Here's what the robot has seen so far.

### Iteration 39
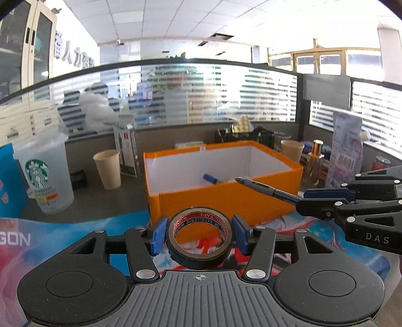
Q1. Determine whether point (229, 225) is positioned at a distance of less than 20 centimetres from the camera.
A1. Yep


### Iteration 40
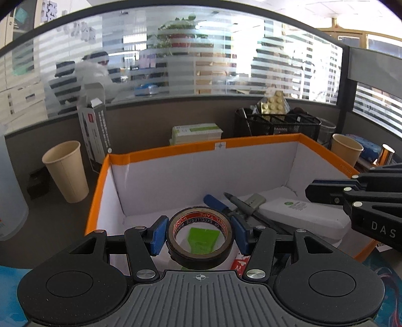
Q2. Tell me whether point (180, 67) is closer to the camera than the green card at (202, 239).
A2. Nope

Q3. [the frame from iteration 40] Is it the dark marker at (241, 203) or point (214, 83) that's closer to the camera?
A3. The dark marker at (241, 203)

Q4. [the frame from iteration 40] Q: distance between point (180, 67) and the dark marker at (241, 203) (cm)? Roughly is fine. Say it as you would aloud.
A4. Twenty-eight centimetres

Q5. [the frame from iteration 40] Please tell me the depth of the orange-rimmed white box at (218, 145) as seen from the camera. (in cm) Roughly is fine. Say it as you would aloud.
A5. Twenty-three centimetres

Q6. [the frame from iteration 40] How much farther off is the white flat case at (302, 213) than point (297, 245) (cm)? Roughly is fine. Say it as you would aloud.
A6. Twelve centimetres

